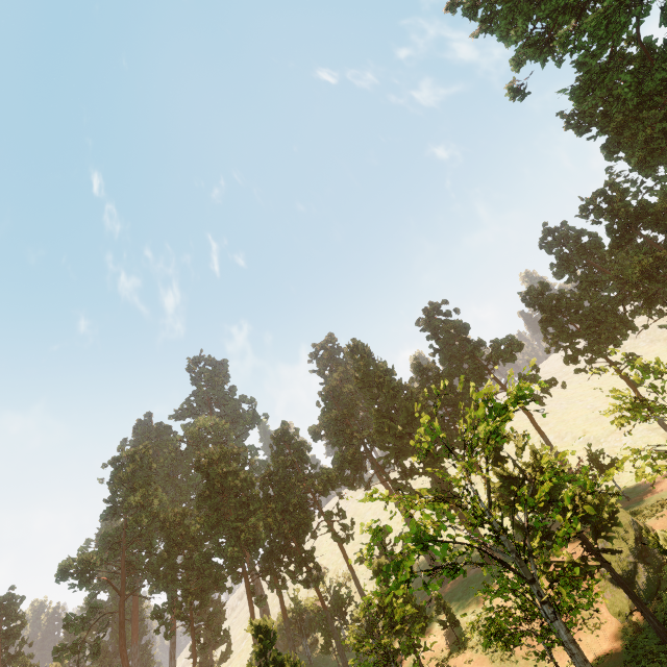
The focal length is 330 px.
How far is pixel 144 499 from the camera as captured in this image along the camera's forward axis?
48094 mm

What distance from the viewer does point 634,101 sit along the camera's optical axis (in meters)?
26.9

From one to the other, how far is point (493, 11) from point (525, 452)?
64686mm

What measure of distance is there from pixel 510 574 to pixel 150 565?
40.5 metres

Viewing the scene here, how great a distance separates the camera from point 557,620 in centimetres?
1230

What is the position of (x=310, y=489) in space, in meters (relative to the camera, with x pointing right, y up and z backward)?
(-3.43, -22.79, -48.78)

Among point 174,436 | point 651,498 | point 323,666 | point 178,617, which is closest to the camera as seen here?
point 651,498

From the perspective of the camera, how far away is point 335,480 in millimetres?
46438

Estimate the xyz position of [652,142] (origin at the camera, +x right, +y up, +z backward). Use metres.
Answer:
(31.67, 18.96, -33.06)

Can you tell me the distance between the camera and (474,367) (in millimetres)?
43500

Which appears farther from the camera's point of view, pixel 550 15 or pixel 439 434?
pixel 550 15

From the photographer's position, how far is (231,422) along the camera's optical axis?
70.9 m

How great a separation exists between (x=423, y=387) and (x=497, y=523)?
33.3 metres

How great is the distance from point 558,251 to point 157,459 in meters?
80.7

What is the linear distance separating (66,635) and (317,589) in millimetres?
69616

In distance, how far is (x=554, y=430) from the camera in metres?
62.3

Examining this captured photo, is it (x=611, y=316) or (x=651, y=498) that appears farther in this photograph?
(x=611, y=316)

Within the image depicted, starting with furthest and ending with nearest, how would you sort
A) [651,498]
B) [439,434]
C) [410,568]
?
[651,498] → [439,434] → [410,568]

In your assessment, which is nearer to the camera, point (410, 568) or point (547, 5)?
point (410, 568)

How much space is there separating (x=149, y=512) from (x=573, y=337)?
5929 cm

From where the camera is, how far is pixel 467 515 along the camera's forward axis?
18.1 metres

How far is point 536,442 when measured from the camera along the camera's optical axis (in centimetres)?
6369

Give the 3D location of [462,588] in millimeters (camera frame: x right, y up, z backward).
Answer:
(13520, -26766, -35031)
